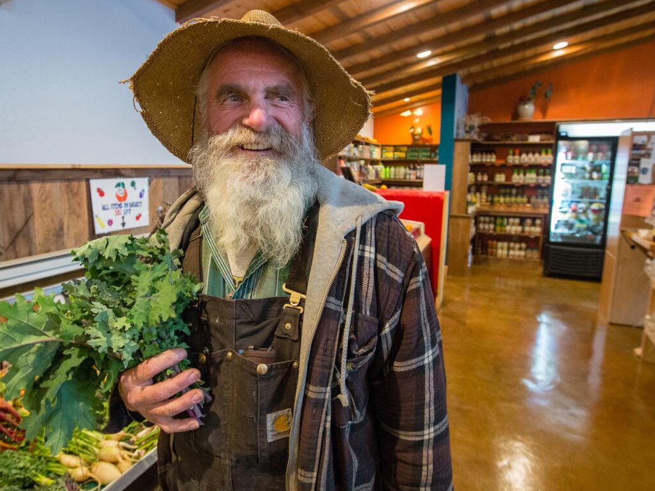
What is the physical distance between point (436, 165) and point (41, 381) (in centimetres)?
508

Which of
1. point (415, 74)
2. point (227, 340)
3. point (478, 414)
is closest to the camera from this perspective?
point (227, 340)

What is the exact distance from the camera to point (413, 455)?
40.9 inches

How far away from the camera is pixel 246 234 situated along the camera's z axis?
1.10 meters

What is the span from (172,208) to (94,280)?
15.6 inches

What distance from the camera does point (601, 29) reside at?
7.18 metres

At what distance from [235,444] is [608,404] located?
11.4 feet

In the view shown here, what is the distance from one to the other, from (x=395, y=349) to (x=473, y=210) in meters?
7.55

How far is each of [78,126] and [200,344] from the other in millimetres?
2303

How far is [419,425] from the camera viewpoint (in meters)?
1.03

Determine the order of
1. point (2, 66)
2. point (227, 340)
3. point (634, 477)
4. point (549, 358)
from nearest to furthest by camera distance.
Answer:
point (227, 340)
point (2, 66)
point (634, 477)
point (549, 358)

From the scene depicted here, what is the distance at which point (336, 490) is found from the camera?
1.02 m

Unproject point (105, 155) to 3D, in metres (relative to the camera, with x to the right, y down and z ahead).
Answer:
(-1.59, -0.65, 2.79)

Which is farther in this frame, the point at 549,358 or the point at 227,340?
the point at 549,358

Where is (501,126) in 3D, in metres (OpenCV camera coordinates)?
(3.58, -2.49, 9.00)

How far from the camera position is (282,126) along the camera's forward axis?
1124 millimetres

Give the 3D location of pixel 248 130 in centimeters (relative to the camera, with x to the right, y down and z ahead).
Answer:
(-22, -31, 109)

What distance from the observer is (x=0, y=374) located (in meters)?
1.71

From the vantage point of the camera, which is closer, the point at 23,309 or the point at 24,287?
the point at 23,309

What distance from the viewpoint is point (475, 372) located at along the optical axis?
3.81 m

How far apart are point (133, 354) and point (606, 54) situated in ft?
32.9

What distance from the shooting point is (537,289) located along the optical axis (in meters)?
6.63

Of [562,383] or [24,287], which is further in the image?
[562,383]
